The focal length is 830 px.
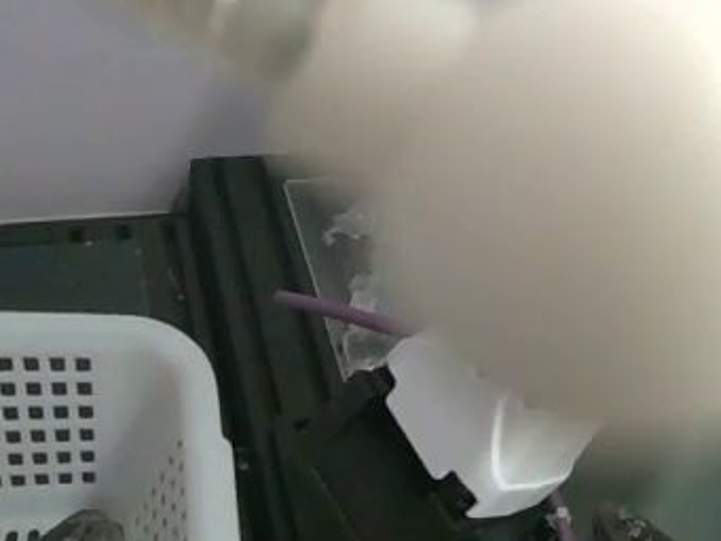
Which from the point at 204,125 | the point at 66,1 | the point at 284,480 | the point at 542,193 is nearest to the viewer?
the point at 542,193

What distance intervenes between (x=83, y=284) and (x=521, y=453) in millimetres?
321

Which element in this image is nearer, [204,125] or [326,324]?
[326,324]

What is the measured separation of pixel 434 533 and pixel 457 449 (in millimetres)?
29

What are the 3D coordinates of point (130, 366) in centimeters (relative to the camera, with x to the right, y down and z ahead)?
(-9.8, 4.1, 35.1)

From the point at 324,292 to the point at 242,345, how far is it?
0.07 metres

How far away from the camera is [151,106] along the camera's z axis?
53.4cm

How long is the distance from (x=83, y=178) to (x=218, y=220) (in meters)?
0.10

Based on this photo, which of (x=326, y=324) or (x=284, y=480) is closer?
(x=284, y=480)

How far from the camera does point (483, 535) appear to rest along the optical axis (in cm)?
27.6

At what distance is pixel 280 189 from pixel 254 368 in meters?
0.15

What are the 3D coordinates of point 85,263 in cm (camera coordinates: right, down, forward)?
(-16.7, -0.5, 50.3)

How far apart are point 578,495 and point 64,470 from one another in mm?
271

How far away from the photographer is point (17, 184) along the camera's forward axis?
550mm

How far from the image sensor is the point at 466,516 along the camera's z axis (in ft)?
0.88

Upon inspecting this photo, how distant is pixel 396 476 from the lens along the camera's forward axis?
0.28 m

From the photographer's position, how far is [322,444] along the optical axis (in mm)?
300

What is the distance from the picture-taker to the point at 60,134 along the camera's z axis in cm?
53.0

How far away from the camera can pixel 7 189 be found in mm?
549

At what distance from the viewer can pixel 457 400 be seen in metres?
0.27

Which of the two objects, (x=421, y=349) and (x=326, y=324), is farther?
(x=326, y=324)

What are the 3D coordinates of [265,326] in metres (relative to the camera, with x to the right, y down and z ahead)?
(-0.056, 0.033, 0.491)

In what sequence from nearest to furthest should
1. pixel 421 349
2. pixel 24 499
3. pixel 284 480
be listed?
pixel 421 349
pixel 24 499
pixel 284 480
